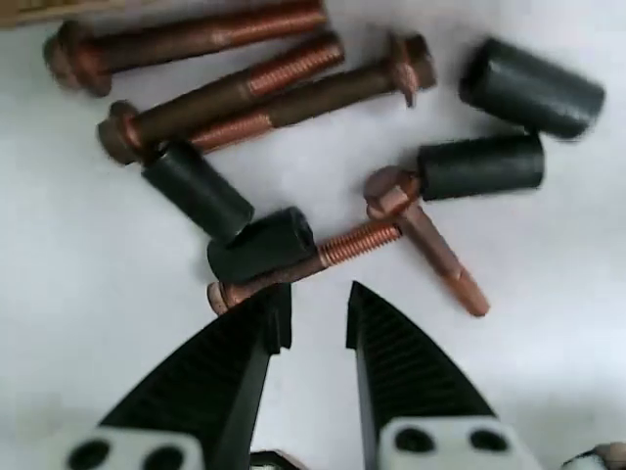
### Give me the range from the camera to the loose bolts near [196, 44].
12.4cm

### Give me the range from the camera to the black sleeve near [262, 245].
15.2cm

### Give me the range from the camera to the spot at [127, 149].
13.3cm

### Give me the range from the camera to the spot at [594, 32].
12.7cm

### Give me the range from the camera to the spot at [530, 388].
20.7cm

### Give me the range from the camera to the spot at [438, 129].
14.4cm

